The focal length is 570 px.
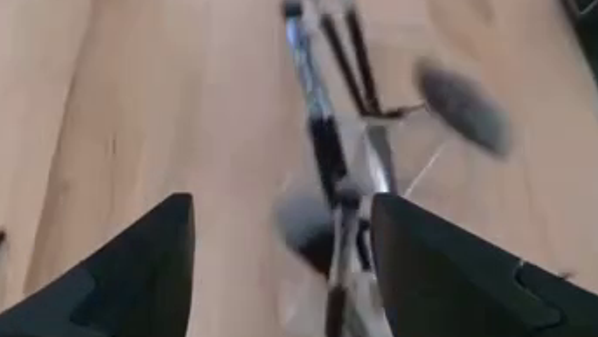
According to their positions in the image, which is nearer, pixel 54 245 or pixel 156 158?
pixel 54 245

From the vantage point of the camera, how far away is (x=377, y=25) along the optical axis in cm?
38.7

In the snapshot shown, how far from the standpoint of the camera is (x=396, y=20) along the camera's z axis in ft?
1.290

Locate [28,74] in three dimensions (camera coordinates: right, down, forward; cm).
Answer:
(-16.1, -5.6, 31.7)

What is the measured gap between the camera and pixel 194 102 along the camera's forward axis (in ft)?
1.080

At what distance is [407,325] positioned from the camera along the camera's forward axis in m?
0.093

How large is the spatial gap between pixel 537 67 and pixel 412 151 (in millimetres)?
122

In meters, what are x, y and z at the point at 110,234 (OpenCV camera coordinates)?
(-0.096, 0.034, 0.281)

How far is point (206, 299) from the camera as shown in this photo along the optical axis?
0.903 ft

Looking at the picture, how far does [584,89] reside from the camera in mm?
390

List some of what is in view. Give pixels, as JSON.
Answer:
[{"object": "tray", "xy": [344, 280]}]

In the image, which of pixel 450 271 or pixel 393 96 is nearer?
pixel 450 271

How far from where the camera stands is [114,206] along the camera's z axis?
0.946 feet

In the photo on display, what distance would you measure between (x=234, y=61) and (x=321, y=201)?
106 mm

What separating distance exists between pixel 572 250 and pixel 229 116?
203 millimetres

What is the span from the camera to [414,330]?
3.60 inches

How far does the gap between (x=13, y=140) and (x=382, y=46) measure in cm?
23.7

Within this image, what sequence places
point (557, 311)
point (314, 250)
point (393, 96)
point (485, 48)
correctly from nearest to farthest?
point (557, 311) < point (314, 250) < point (393, 96) < point (485, 48)
